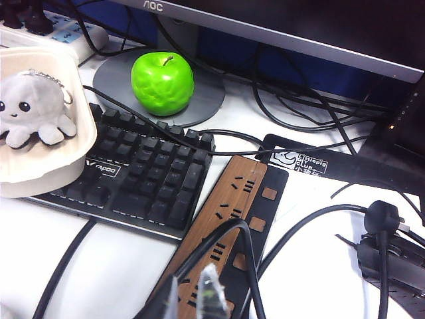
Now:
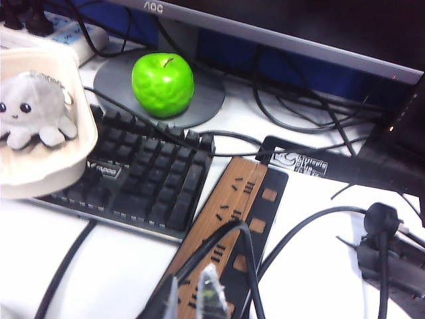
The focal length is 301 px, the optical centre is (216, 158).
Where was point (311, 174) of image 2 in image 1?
[311, 173]
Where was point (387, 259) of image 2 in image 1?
[387, 258]
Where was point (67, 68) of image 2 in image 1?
[66, 67]
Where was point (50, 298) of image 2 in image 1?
[49, 296]
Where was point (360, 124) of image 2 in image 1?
[360, 123]
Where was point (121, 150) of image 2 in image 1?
[120, 149]
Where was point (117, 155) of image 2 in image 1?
[116, 154]
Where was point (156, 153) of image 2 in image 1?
[155, 152]
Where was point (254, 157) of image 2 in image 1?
[253, 156]
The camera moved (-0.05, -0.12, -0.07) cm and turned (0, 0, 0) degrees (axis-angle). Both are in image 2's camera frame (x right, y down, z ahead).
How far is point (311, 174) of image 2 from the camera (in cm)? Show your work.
In image 1: (311, 173)
Lens distortion: small
With the camera's turn undone = (311, 173) rotated by (0, 0, 0) degrees = (311, 173)
Disparity in y = 173 - 174 = -1 px, too small to triangulate
Estimated depth: about 40.1 cm
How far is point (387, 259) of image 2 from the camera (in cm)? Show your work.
In image 1: (387, 258)
Lens distortion: small
With the camera's turn undone = (387, 258) rotated by (0, 0, 0) degrees = (387, 258)
Disparity in y = 258 - 259 = -1 px, too small to triangulate
Estimated depth: about 29.0 cm
